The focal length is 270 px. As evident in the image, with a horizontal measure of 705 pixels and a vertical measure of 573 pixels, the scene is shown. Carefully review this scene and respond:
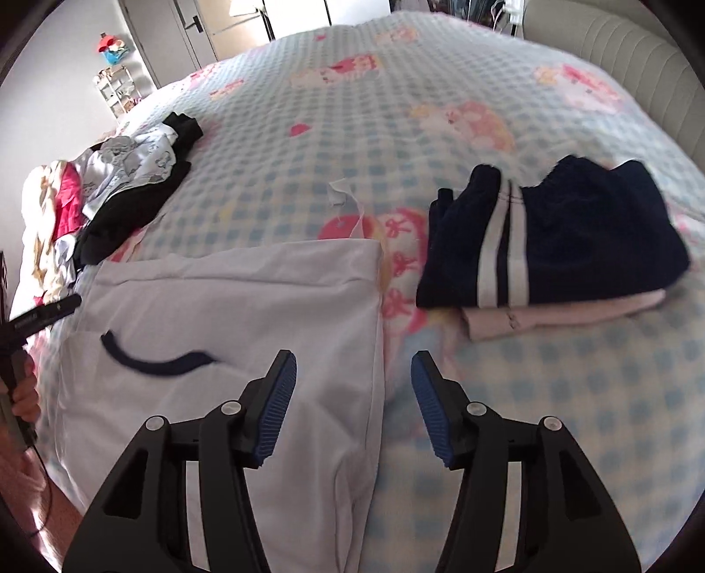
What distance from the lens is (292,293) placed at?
0.637 ft

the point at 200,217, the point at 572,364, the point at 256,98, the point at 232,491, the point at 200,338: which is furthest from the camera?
the point at 256,98

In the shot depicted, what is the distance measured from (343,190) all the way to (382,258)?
98mm

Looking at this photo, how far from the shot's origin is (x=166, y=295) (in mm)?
220

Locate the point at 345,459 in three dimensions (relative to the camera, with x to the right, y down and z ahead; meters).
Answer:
(-0.002, 0.095, 0.128)

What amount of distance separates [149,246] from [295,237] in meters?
0.22

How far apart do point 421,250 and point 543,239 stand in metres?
0.10

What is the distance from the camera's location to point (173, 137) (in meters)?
0.37

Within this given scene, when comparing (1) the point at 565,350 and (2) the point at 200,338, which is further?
(2) the point at 200,338

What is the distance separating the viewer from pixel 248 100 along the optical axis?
1.587ft

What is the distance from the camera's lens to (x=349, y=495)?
117mm

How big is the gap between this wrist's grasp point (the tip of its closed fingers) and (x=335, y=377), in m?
0.04

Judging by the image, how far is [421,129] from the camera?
30.5 centimetres

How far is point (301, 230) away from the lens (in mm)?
239

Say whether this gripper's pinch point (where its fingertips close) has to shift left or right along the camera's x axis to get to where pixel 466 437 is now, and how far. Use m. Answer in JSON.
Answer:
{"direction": "right", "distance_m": 0.033}

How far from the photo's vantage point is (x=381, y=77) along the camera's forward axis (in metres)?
0.43

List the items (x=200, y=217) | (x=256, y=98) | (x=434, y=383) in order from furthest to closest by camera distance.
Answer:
1. (x=256, y=98)
2. (x=200, y=217)
3. (x=434, y=383)

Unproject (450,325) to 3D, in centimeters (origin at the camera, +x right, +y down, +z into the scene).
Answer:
(6.5, 2.4, 16.6)

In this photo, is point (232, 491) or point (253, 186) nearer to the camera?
point (232, 491)

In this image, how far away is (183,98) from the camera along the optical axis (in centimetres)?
65.4

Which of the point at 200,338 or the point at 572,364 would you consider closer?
the point at 572,364

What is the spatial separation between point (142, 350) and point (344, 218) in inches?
9.01

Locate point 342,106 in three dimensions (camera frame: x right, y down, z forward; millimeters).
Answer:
(-11, -300, 377)

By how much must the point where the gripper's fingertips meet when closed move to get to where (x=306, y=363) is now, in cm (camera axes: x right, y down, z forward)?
(-2.9, 1.3, 3.9)

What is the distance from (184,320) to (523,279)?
10.15 inches

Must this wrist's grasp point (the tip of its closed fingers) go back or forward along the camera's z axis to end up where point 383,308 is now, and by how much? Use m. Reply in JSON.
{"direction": "forward", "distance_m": 0.060}

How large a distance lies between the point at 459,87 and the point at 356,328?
18.06 inches
